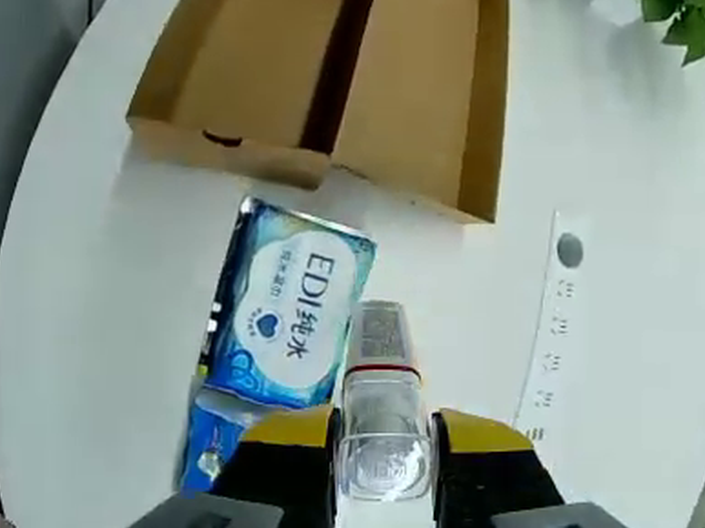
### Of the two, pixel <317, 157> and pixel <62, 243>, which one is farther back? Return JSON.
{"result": "pixel <62, 243>"}

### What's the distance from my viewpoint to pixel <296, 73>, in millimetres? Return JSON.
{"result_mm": 331}

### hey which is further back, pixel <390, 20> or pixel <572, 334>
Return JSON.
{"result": "pixel <572, 334>"}

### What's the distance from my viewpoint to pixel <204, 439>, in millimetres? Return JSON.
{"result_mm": 262}

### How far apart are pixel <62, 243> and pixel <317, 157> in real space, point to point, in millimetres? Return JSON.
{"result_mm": 255}

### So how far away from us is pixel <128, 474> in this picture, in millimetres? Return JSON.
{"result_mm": 283}

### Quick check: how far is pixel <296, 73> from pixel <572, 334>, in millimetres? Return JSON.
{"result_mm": 407}

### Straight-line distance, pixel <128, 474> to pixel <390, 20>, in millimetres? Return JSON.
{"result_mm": 473}

